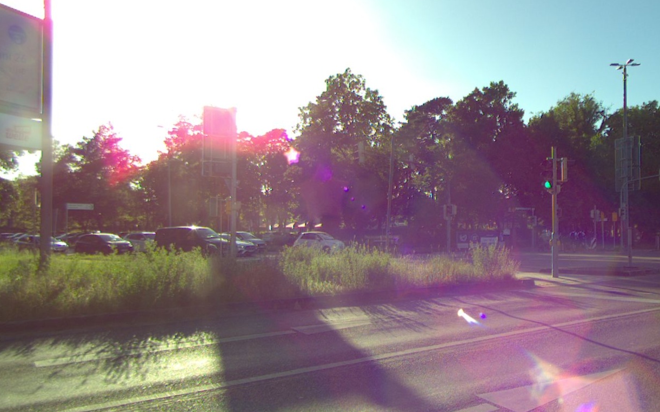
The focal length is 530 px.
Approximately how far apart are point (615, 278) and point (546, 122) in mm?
46700

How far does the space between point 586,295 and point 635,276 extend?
482 cm

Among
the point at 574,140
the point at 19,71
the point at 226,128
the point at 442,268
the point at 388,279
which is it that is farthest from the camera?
the point at 574,140

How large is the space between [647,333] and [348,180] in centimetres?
4670

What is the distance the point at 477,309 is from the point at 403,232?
59.3 meters

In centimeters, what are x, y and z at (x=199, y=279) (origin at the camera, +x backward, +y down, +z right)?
(-887, 116, -209)

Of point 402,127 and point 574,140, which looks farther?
point 402,127

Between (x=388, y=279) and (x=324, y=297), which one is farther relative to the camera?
(x=388, y=279)

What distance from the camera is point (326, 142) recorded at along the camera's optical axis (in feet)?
198

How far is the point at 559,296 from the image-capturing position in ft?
31.6

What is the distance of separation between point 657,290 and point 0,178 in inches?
1168

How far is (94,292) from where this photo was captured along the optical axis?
8209 millimetres

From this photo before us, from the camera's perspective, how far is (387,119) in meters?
59.6

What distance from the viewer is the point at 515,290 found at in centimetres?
1061

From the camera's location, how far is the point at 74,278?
29.0ft

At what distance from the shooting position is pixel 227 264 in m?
9.23

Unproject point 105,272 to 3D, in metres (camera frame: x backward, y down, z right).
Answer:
(-9.26, 1.07, -3.70)

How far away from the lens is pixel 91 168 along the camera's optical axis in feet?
235

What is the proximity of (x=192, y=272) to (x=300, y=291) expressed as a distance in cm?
185

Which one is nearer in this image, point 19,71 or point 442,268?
point 19,71

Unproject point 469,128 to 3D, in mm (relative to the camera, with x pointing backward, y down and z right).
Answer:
(-61954, -8843, 16610)

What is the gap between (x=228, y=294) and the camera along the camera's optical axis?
29.4 ft

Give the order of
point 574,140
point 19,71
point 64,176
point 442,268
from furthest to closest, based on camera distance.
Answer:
point 64,176 > point 574,140 > point 442,268 > point 19,71
